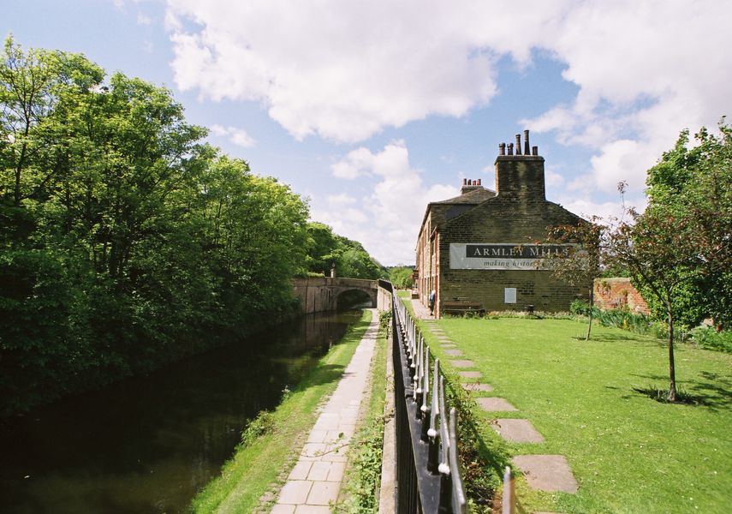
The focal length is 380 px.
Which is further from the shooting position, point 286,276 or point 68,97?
point 286,276

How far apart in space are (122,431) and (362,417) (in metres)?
6.41

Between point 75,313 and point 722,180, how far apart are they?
18478 mm

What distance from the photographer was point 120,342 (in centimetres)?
1357

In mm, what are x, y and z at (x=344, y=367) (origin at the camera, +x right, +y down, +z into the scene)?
(-835, 4325, 14719)

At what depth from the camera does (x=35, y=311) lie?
8.85 metres

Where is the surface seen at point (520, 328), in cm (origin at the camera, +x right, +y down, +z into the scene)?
(629, 292, 1540)

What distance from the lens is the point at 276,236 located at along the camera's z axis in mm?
23375

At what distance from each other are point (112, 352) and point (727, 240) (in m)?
16.4

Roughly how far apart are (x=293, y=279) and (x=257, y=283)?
11.3 metres

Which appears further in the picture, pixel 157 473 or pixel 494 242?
pixel 494 242

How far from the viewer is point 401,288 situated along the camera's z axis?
69.4 m

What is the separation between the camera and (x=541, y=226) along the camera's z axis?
799 inches

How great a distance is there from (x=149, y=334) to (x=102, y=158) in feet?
21.3

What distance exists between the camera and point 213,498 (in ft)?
21.5

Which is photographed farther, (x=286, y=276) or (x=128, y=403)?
(x=286, y=276)

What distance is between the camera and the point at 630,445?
15.4ft

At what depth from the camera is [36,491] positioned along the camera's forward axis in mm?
7160

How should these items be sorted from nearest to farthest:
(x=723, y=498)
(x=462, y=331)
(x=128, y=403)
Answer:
(x=723, y=498), (x=128, y=403), (x=462, y=331)

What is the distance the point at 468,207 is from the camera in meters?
31.7

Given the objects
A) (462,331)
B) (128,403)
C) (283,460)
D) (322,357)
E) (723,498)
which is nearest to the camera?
(723,498)

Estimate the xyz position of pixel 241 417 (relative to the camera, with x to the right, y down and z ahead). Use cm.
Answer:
(-360, 465, 1094)

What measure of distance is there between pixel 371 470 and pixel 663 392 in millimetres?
5438
